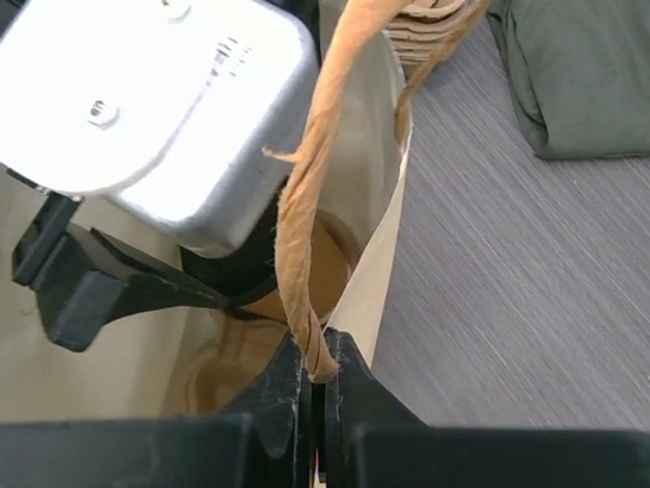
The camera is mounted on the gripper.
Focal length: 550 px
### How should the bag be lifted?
Grip its twisted paper handles firmly and lift slowly and straight up so they don't tear.

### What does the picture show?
A gripper's wrist view looks down at a twisted paper handle between its jaws, with a pale bag holding a silver and black device, on a grey surface beside a dark green cloth.

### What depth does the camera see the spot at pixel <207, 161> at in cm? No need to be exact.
8 centimetres

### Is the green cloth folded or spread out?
The green cloth looks folded.

